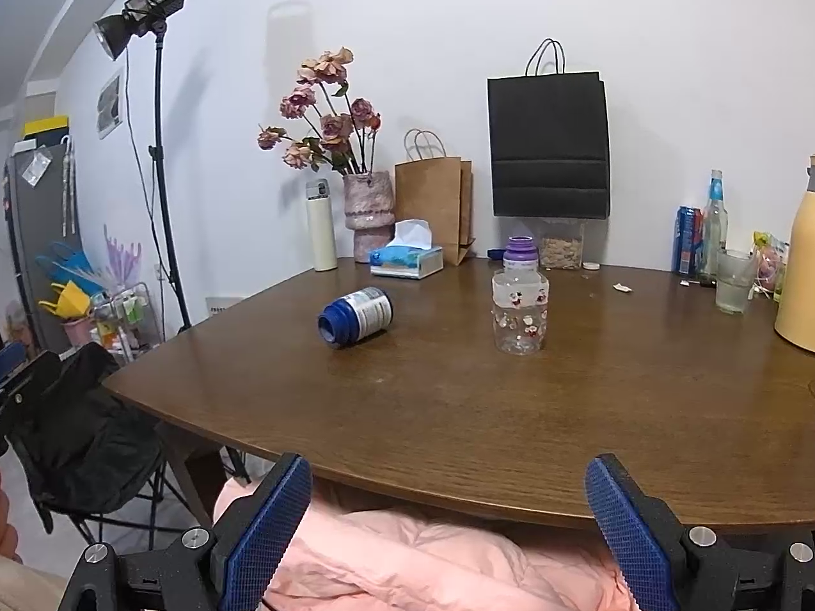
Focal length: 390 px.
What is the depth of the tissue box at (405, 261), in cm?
87.8
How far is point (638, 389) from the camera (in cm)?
38.3
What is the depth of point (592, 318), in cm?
57.6
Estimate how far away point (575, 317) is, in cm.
58.0
